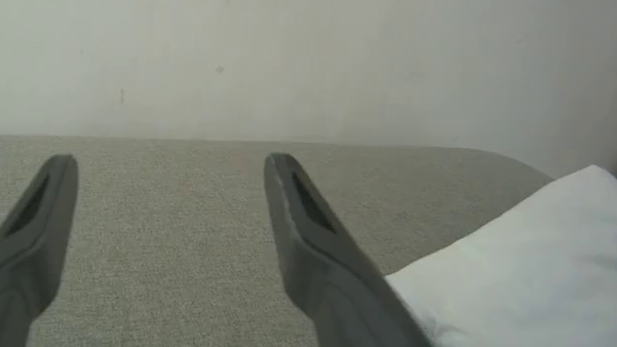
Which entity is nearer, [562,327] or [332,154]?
[562,327]

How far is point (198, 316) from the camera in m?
0.28

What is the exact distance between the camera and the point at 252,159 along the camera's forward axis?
48.4cm

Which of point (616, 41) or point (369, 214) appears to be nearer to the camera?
point (369, 214)

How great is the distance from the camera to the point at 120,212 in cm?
34.4

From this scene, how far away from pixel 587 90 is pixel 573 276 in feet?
2.40

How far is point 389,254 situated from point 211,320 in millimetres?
162

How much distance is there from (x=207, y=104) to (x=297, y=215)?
0.56m

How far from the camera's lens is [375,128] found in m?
0.79

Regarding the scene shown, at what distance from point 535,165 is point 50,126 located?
0.86 meters

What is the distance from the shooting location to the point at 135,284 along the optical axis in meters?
0.29

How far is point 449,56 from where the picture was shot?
2.532ft

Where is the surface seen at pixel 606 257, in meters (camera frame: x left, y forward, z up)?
(-0.175, 0.343, -0.048)

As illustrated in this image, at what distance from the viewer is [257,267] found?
338 mm

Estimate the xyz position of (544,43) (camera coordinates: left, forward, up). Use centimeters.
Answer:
(-37.0, 84.7, 21.1)

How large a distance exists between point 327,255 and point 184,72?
546 millimetres

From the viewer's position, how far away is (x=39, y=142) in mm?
414

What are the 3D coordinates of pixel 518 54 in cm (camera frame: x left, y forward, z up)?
(-32.4, 83.2, 19.1)

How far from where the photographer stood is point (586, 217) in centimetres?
36.0

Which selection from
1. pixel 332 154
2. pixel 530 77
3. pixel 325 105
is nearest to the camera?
pixel 332 154

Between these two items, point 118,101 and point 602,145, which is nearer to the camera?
point 118,101

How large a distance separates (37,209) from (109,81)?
516 millimetres

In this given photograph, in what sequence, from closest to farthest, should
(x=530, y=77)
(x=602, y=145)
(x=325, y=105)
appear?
(x=325, y=105) < (x=530, y=77) < (x=602, y=145)
